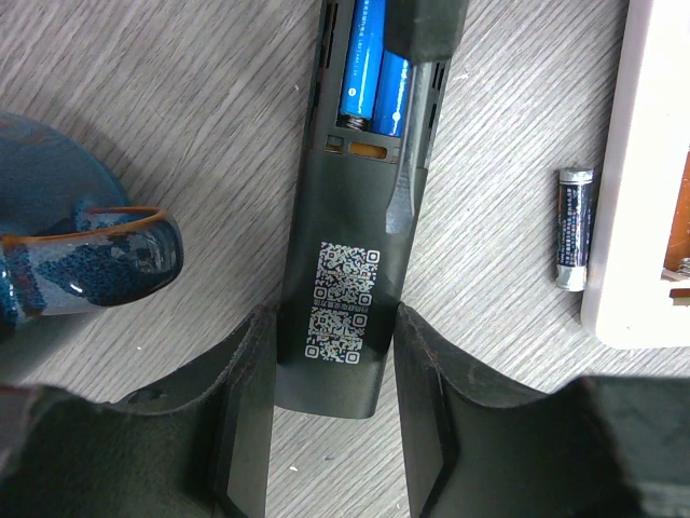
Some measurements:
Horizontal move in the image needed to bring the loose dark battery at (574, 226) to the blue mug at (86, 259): left.
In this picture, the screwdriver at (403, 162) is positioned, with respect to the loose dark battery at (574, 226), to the left.
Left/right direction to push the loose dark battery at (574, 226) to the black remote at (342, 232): left.
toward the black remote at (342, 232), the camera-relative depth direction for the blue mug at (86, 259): farther
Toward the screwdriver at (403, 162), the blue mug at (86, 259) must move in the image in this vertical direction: up.
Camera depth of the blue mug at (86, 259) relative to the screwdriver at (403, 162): closer.
